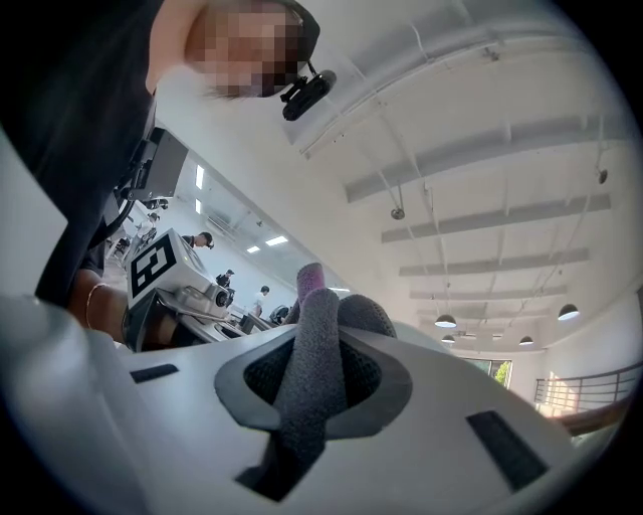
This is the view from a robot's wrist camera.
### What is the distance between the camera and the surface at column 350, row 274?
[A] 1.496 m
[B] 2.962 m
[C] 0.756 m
B

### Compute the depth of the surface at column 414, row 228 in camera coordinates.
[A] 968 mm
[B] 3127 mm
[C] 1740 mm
B

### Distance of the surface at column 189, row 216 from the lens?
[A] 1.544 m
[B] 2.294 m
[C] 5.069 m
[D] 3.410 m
C

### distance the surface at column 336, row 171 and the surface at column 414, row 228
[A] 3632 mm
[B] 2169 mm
B

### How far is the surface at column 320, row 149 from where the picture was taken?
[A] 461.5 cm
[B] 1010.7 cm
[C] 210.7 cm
C

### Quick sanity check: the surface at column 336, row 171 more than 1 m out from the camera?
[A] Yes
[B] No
A

